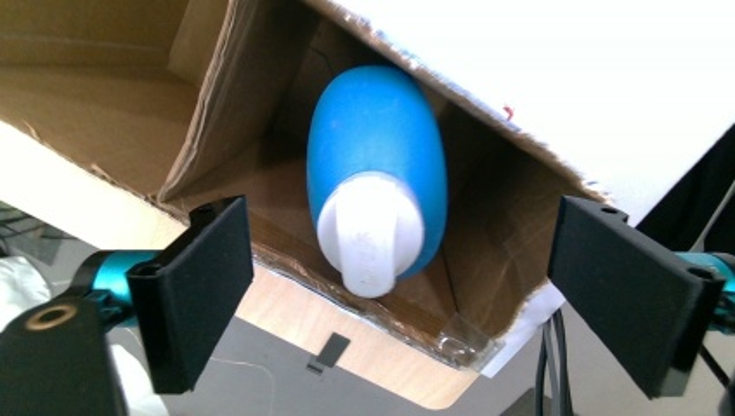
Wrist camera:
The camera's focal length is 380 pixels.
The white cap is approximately 3.2 cm in width.
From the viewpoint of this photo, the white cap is 10.8 cm away.
